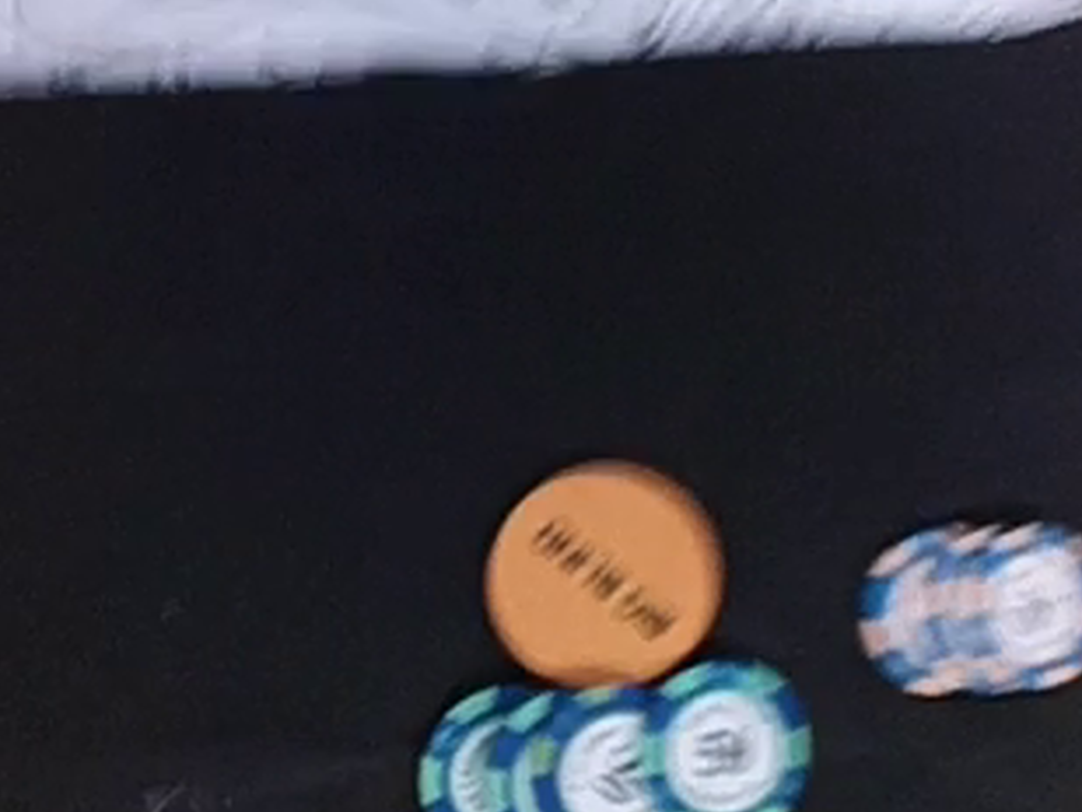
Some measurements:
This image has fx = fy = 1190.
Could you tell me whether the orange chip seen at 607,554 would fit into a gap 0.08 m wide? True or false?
True.
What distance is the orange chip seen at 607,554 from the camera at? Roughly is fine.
~10 in.
